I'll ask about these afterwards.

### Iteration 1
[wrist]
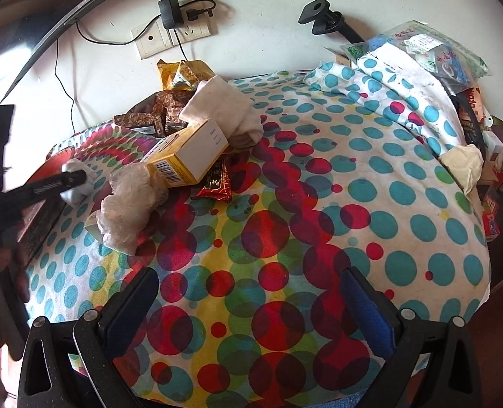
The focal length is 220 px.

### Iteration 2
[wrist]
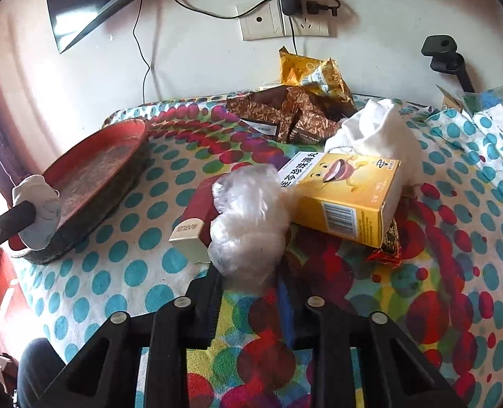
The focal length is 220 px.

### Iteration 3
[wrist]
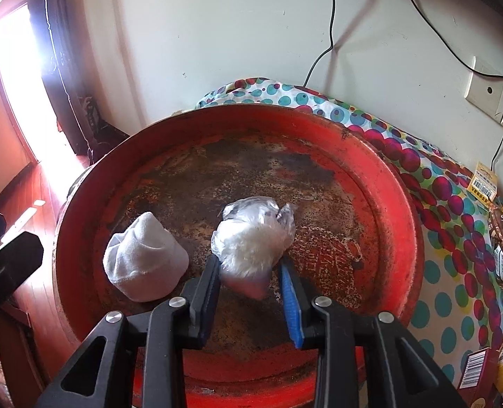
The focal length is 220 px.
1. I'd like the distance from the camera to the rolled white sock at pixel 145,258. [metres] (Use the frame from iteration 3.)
Approximately 0.113 m.
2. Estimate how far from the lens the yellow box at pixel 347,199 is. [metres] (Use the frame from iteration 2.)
Approximately 0.108 m.
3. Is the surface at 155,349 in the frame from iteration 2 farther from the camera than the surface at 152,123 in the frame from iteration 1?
No.
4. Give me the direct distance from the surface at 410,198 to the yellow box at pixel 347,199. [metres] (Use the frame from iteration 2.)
Approximately 0.092 m.
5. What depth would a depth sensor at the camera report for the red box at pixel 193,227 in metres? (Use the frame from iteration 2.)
Approximately 0.132 m.
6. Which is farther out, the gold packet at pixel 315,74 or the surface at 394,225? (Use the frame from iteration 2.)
The gold packet at pixel 315,74.
